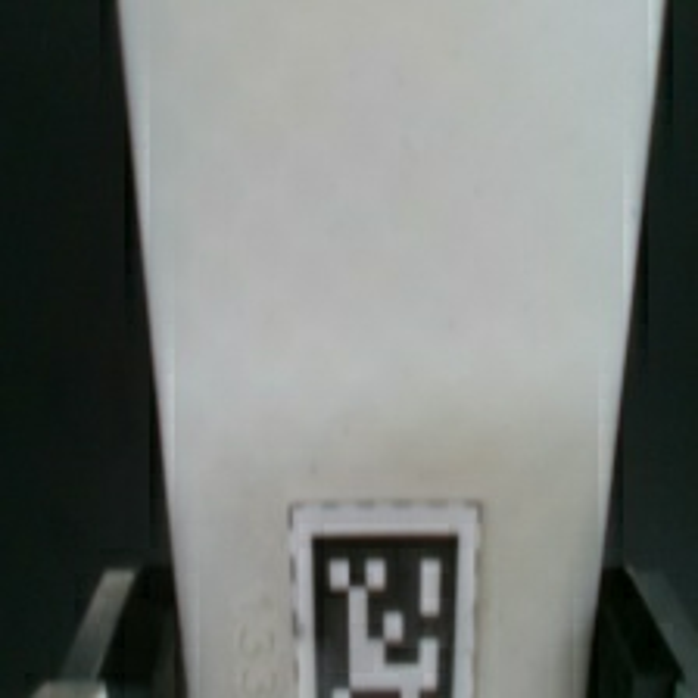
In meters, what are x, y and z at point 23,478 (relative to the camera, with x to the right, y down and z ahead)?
(-0.158, 0.036, 0.236)

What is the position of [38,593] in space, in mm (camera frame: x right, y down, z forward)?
(-159, 71, 248)

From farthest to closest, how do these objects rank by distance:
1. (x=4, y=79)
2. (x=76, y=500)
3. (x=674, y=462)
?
(x=674, y=462), (x=76, y=500), (x=4, y=79)

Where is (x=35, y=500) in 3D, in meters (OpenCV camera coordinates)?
(-0.154, 0.043, 0.239)

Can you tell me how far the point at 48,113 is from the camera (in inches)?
8.19

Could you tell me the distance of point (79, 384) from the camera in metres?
0.232

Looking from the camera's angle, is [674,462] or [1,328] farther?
[674,462]

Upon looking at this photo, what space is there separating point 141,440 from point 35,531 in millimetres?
58

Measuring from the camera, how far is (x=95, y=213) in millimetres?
218

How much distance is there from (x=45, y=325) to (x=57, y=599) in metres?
0.083

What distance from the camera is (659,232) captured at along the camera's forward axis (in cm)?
25.6

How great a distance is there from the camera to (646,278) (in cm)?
26.1

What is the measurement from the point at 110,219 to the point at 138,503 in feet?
0.265

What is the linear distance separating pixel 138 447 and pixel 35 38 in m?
0.109

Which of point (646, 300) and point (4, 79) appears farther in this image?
point (646, 300)

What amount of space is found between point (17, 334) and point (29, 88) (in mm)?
63

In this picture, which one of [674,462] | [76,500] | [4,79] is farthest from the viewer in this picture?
[674,462]

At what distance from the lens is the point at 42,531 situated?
0.242 m

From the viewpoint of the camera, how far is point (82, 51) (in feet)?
0.674

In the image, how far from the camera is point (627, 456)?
0.279m

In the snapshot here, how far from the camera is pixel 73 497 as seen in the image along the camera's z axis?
24.1 cm

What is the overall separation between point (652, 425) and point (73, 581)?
0.313m
